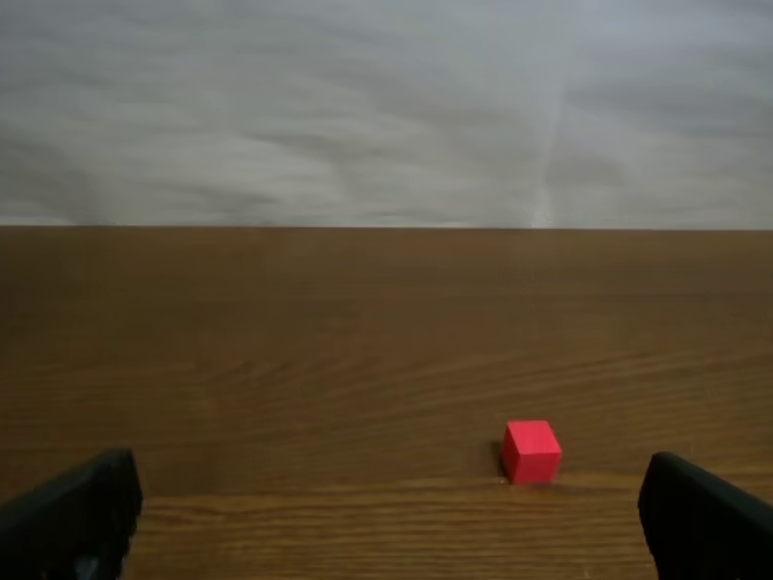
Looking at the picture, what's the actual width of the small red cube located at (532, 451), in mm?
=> I'd estimate 34mm.
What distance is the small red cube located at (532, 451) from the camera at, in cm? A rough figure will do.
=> Roughly 30cm.
